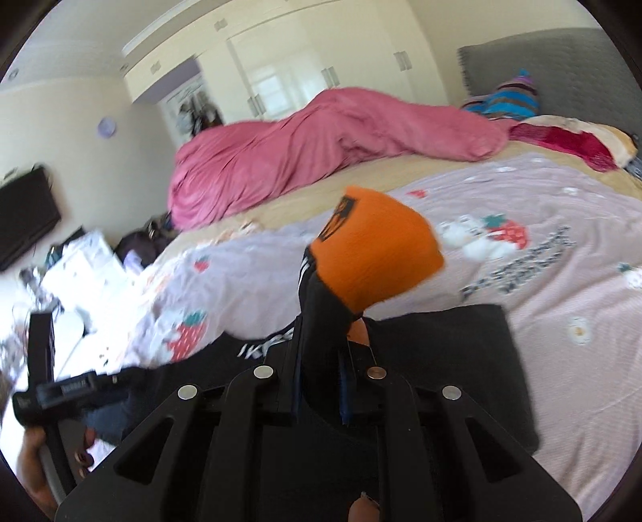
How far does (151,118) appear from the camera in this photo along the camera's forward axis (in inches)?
88.49

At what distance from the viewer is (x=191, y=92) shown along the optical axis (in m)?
2.346

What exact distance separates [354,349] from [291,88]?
266.8 cm

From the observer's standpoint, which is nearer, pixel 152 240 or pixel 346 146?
pixel 346 146

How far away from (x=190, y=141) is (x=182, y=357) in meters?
1.240

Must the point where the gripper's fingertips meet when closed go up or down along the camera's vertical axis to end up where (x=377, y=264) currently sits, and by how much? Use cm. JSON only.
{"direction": "up", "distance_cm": 3.6}

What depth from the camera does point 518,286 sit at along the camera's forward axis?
0.230m

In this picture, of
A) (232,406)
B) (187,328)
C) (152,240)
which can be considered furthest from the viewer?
(152,240)

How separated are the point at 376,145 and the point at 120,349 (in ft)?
3.984

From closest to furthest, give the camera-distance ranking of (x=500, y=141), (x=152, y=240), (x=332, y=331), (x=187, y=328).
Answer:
1. (x=332, y=331)
2. (x=187, y=328)
3. (x=500, y=141)
4. (x=152, y=240)

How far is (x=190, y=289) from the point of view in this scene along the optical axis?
539 millimetres

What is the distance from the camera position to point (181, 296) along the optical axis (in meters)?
0.528

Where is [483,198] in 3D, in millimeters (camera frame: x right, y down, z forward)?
(342, -136, 418)

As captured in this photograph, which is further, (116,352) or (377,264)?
(116,352)

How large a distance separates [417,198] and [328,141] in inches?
25.17

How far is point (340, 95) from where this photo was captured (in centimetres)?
102.3

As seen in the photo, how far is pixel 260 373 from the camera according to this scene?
7.5 centimetres

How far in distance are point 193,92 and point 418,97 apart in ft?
9.098

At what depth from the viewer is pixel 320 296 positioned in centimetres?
8.2

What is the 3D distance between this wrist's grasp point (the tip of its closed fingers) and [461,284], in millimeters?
233

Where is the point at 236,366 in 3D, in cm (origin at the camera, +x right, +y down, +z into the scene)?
(-11.1, 13.7, 29.6)

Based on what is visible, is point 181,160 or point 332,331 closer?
point 332,331

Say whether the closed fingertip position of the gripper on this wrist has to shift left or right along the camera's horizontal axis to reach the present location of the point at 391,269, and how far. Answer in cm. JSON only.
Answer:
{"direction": "right", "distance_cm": 2.1}

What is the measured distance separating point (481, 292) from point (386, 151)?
94.4cm

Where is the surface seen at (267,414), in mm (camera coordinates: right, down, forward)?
(-16, 45, 63)

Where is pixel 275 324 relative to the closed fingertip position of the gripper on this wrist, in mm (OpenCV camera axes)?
(-64, 51, 218)

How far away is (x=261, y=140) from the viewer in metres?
1.011
